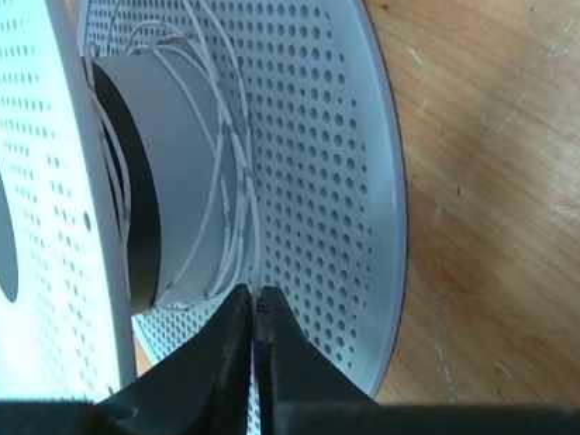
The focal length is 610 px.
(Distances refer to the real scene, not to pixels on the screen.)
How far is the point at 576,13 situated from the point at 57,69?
8.1cm

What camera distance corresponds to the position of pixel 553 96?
0.326 ft

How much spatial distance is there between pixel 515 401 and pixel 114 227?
83mm

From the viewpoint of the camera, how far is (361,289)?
144 millimetres

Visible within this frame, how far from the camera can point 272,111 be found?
160 millimetres

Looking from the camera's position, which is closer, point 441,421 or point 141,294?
point 441,421

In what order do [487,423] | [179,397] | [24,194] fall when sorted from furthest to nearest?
[24,194], [179,397], [487,423]

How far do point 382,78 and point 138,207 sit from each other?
7.2cm

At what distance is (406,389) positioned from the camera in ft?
0.466

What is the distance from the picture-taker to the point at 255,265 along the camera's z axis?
179mm

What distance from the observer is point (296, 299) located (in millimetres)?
168

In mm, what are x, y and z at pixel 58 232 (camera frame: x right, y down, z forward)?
(-43, 3, 111)

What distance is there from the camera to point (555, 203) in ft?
0.337

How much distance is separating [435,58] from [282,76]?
4.8 cm

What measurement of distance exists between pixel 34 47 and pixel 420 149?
75 mm

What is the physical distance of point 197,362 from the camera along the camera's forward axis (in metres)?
0.095

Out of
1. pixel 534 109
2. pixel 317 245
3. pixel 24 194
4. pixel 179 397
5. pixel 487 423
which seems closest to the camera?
pixel 487 423

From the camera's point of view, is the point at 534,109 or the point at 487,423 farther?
the point at 534,109

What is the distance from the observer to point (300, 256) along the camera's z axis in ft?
0.531

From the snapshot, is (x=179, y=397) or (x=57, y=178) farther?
(x=57, y=178)

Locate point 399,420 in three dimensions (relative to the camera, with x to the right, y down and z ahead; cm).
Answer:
(0.6, 1.1, 3.3)

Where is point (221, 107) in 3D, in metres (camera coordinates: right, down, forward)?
(-0.019, -0.031, 0.171)

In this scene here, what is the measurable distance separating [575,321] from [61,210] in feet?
0.299
